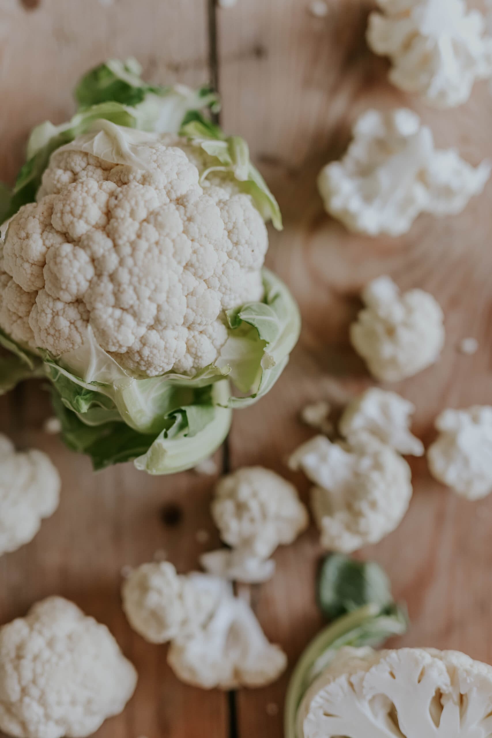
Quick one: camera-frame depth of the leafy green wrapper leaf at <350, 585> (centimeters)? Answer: Somewhere near 49.8 centimeters.
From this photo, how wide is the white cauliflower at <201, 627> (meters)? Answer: Best guess: 0.052 meters.
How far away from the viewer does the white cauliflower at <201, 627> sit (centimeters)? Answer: The depth is 49.1 centimeters.
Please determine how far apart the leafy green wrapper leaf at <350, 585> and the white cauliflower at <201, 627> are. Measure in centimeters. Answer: Estimated: 8.1 centimeters.
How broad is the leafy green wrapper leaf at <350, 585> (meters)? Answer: I'd say 0.038 meters.
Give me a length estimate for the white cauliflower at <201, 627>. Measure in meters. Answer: Probably 0.092 meters.
